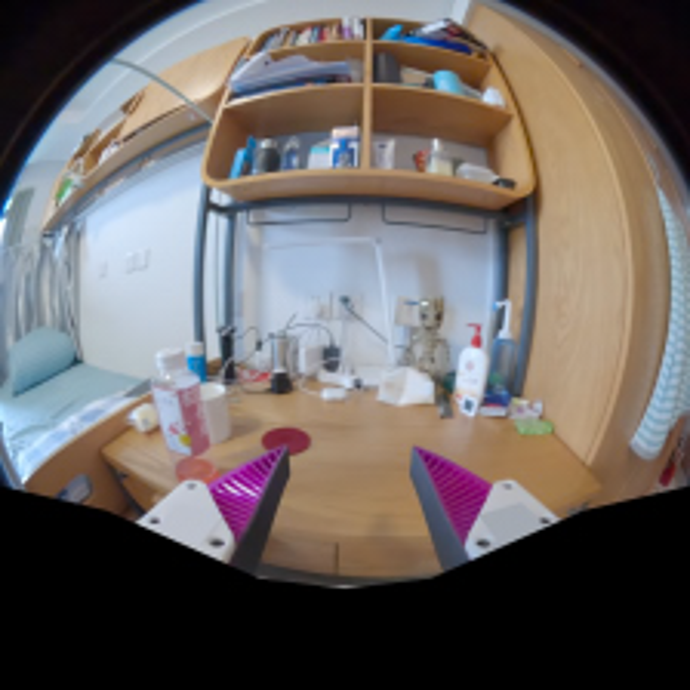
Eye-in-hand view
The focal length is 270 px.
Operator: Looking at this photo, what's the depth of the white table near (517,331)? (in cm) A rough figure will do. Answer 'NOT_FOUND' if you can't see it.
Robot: NOT_FOUND
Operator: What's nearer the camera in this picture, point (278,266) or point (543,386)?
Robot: Point (543,386)
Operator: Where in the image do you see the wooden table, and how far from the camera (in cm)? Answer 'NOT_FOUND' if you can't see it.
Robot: (346,463), 39 centimeters
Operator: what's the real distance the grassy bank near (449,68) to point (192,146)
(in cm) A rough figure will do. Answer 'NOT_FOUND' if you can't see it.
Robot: NOT_FOUND
